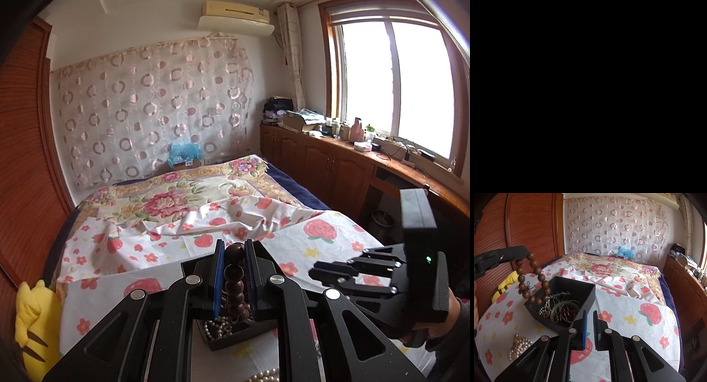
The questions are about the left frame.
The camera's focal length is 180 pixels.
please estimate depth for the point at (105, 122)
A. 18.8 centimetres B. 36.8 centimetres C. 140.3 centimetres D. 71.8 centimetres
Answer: C
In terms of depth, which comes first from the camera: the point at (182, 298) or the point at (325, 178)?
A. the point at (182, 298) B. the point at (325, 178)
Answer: A
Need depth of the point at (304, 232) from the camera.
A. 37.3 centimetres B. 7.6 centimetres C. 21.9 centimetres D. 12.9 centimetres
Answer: A
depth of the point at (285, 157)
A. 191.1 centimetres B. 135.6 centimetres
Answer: A
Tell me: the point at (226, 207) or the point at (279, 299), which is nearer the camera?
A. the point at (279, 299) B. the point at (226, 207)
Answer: A
